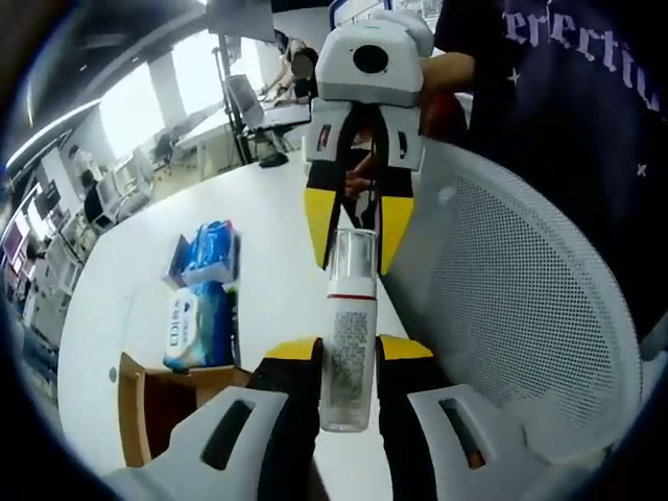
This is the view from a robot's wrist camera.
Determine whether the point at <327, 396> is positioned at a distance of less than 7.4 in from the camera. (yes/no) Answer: yes
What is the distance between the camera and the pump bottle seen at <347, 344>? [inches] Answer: 4.1
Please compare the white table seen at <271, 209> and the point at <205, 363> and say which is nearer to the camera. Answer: point at <205, 363>
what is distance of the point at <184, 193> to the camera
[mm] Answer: 650
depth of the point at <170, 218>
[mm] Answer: 543
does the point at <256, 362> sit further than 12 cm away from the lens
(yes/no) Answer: yes
